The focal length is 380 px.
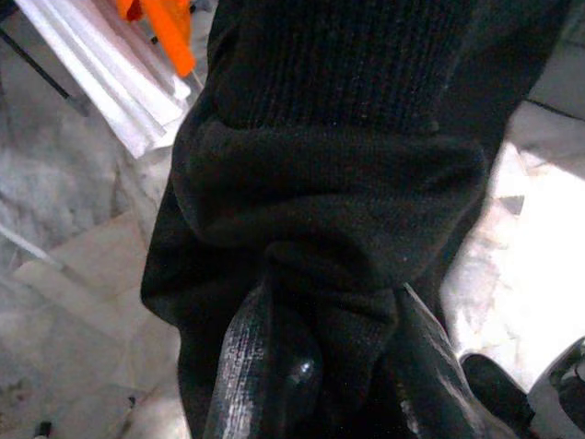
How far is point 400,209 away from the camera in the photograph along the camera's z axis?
0.06 meters

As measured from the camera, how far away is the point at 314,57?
5.7cm

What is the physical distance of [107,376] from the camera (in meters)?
0.78

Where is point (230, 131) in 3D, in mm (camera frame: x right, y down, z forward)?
(-11, -16, 67)

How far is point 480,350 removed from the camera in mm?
668

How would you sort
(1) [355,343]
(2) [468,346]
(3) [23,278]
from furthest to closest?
1. (3) [23,278]
2. (2) [468,346]
3. (1) [355,343]

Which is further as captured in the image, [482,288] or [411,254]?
[482,288]

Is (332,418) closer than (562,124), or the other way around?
(332,418)

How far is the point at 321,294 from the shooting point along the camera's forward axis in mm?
60

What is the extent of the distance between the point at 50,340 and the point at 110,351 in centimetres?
15.2

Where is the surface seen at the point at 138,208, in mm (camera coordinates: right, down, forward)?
(-381, -26, 928)

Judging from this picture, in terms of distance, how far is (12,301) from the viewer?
878mm

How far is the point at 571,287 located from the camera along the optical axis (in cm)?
69.9

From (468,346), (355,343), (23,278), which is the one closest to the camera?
(355,343)

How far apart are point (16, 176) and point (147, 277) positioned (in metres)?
1.17

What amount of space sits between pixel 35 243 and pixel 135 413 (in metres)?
0.50

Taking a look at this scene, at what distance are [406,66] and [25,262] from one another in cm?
109.3

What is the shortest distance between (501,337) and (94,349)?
2.702 feet

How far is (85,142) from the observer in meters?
1.06

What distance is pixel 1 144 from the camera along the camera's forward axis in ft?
3.64

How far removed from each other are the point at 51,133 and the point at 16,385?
0.69 meters

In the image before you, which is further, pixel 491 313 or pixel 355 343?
pixel 491 313

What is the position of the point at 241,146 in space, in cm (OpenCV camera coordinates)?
(-0.9, -1.2, 6.4)
